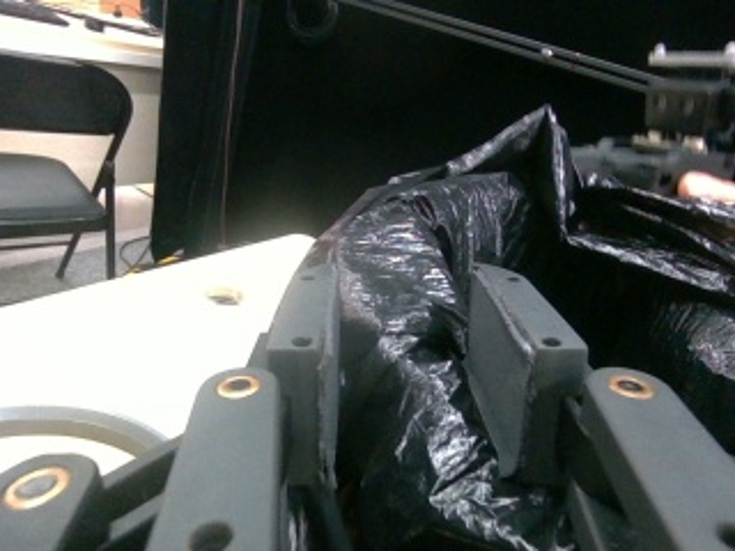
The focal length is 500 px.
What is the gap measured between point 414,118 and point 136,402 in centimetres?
115.9

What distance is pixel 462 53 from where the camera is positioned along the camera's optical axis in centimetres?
127.3

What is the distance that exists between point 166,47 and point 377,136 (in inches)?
25.05

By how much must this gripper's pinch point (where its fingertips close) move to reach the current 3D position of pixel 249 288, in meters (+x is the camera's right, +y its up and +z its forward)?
(-0.158, -0.009, 0.519)

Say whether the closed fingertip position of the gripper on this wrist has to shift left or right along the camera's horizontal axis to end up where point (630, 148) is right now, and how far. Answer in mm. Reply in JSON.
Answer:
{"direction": "right", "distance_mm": 170}

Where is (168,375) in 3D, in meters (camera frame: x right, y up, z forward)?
(-0.183, -0.092, 0.456)

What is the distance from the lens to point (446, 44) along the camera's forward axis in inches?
50.82

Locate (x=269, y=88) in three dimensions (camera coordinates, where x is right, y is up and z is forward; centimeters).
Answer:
(-32.2, 61.6, 163.1)

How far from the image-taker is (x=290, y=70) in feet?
5.17

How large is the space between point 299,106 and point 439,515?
1625mm

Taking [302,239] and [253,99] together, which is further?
[253,99]

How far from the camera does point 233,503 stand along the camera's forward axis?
0.05 m

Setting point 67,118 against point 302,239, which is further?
point 67,118

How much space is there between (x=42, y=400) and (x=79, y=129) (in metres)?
0.93

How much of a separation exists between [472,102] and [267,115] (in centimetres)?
71.4

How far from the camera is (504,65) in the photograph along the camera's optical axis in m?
1.22

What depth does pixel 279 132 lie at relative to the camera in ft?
5.42

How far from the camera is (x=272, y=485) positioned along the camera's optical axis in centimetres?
5.3

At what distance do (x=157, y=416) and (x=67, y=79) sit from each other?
0.90 m

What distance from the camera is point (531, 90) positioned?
1.20 metres

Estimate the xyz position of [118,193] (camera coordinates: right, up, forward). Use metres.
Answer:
(-0.965, 0.316, 1.905)

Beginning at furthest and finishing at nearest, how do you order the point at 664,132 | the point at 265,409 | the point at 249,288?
the point at 249,288, the point at 664,132, the point at 265,409

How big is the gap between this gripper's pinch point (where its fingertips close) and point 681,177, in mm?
261

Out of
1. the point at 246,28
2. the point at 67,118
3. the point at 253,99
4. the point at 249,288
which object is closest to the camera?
the point at 249,288

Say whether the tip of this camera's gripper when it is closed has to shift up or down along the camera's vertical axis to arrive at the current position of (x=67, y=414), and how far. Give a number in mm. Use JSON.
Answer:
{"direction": "down", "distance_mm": 96}

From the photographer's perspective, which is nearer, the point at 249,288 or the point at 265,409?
the point at 265,409

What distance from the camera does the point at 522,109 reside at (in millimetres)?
1224
